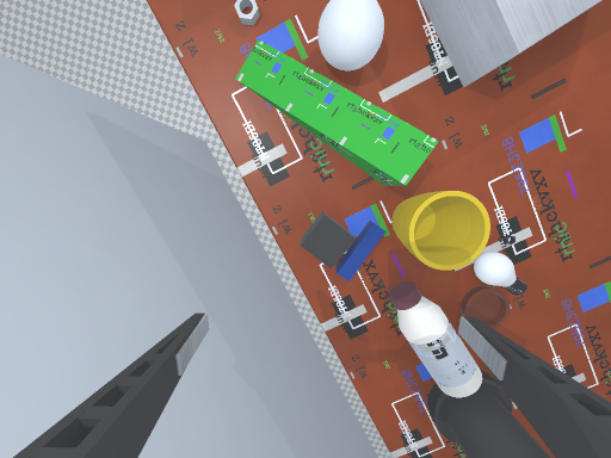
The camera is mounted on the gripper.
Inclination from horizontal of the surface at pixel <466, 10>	90 degrees
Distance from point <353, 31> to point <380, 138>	8cm
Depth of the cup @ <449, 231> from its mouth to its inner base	7cm
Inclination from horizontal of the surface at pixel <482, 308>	0 degrees
